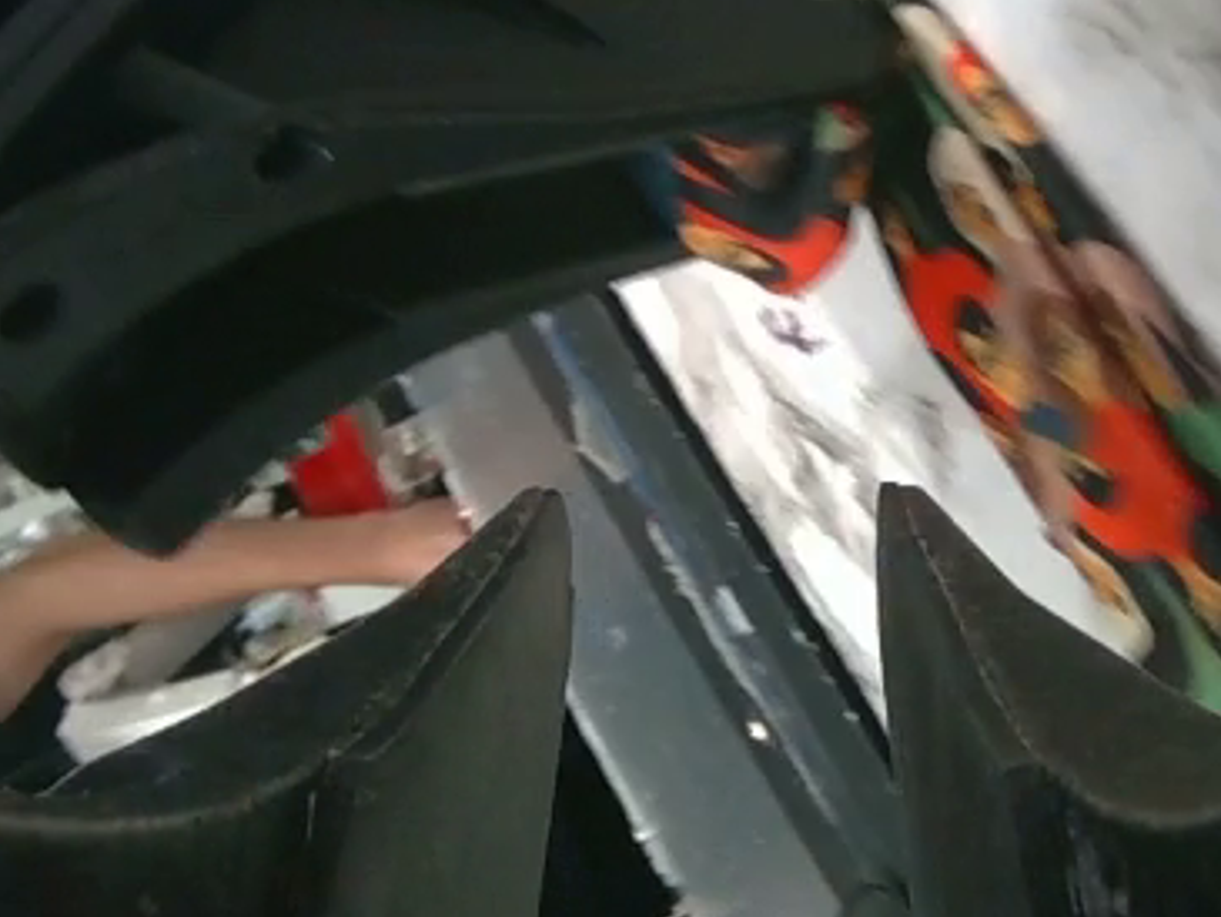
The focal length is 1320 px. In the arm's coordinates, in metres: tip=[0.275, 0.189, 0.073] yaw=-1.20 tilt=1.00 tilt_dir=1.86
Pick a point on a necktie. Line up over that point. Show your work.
Necktie: at (1102, 403)
Going straight down, the gripper lands at: (1079, 326)
Error right in the image ≈ 0.007 m
Error up in the image ≈ -0.007 m
Image right, in the arm's axes = (cos(yaw), sin(yaw)) = (cos(-1.20), sin(-1.20)) = (0.362, -0.932)
Image up, in the arm's axes = (-sin(yaw), cos(yaw)) = (0.932, 0.362)
Move = error right · image right + error up · image up = 0.007 · (0.362, -0.932) + (-0.007) · (0.932, 0.362) = (-0.004, -0.009) m
Goal = tip + move = (0.275, 0.189) + (-0.004, -0.009) = (0.271, 0.180) m
Distance to move = √((-0.004)² + (-0.009)²) = 0.010 m
Lined up before the move (within 0.02 m)? 0.010 < 0.02, so yes
